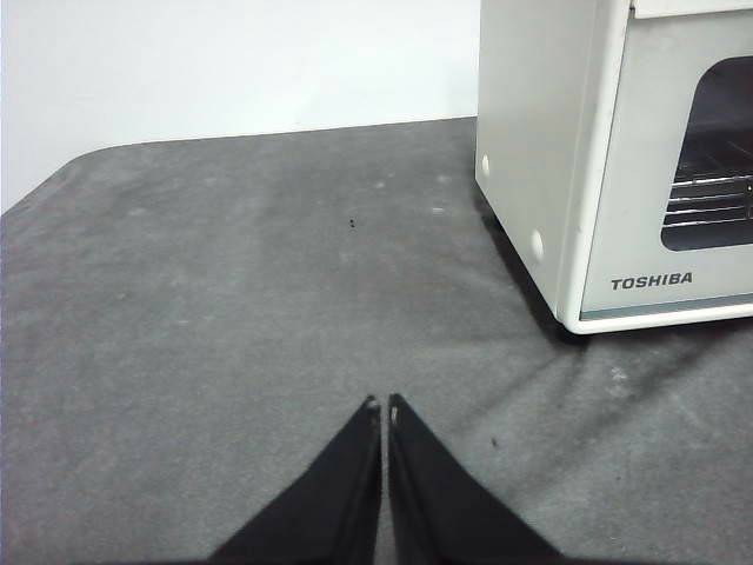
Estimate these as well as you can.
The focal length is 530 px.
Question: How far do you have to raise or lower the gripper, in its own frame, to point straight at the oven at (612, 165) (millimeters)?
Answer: 39 millimeters up

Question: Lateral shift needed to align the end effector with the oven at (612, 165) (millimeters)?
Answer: 96 millimeters to the right

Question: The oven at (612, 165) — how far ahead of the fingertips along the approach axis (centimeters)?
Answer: 12 centimeters

